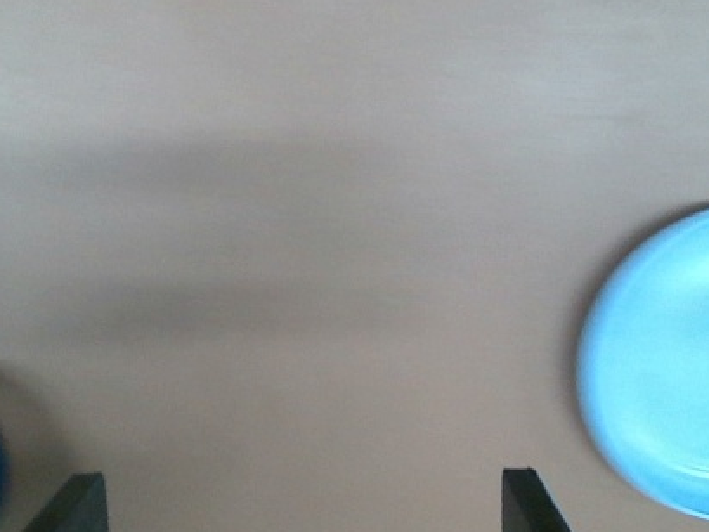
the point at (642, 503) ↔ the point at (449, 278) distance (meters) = 0.191
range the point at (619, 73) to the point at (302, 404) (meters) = 0.276
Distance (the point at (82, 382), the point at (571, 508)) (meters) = 0.327
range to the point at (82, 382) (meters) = 0.443
